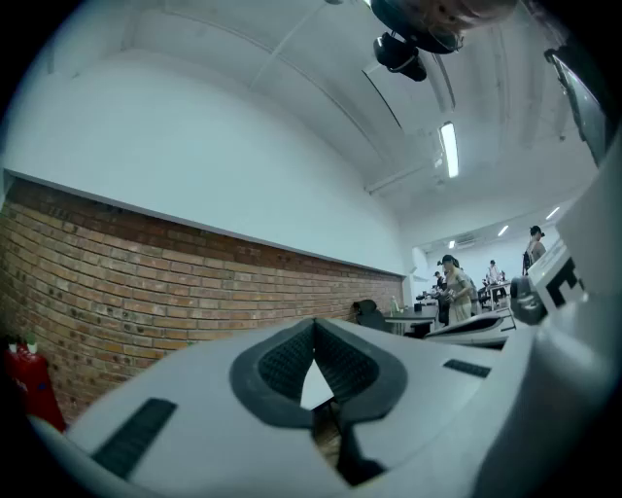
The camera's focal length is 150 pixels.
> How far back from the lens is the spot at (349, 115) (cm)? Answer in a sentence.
The spot at (349, 115) sits about 136.9cm away.
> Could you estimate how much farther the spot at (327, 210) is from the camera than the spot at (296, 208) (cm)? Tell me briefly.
26.8cm behind.
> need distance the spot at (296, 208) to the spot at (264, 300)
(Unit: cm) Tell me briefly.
Close to 70.3cm.
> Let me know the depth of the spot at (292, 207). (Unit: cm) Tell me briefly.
Around 107.2cm.
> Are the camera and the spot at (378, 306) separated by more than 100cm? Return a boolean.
true
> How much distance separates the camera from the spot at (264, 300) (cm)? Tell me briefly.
Maybe 91.0cm.
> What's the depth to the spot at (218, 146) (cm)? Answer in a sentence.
The depth is 72.2cm.
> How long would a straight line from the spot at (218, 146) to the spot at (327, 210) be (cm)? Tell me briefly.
Straight line: 102.1cm.
